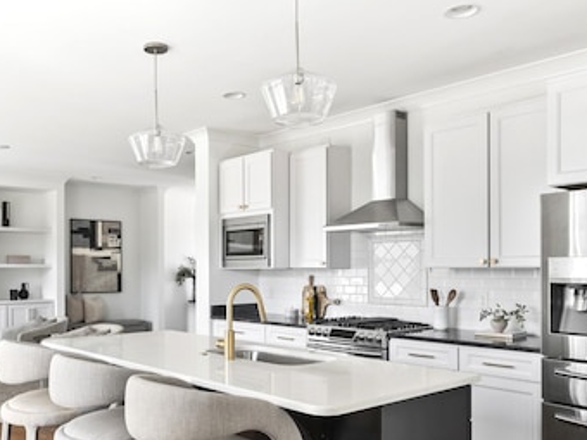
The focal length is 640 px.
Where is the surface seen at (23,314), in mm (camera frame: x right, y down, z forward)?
(-3440, 1201, 7824)

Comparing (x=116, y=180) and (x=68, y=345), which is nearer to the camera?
(x=68, y=345)

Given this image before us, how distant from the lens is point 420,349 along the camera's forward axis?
4132 mm

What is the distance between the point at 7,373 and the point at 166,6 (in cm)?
200

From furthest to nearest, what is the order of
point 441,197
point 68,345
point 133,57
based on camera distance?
point 441,197 > point 133,57 > point 68,345

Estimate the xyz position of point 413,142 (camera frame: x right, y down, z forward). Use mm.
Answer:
(871, -563, 4947)

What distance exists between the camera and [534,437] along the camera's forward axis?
363cm

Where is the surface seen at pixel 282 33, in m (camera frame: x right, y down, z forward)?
(-0.07, -0.98, 3.52)

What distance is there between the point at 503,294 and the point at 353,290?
130 centimetres

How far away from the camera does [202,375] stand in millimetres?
2336

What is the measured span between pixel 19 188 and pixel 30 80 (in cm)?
449

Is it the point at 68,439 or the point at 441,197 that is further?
the point at 441,197

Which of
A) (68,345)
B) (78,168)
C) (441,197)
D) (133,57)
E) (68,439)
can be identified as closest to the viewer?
(68,439)

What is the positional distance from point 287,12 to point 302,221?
2.38 meters

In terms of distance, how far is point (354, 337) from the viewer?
447 centimetres

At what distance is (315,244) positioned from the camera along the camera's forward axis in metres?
5.30

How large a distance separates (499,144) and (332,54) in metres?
1.23

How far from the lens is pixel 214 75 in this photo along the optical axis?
4189 millimetres

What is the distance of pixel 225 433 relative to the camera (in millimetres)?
1937

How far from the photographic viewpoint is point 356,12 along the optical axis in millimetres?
3313

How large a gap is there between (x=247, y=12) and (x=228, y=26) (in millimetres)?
205

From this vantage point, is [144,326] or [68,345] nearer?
[68,345]

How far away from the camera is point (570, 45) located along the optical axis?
12.8 ft
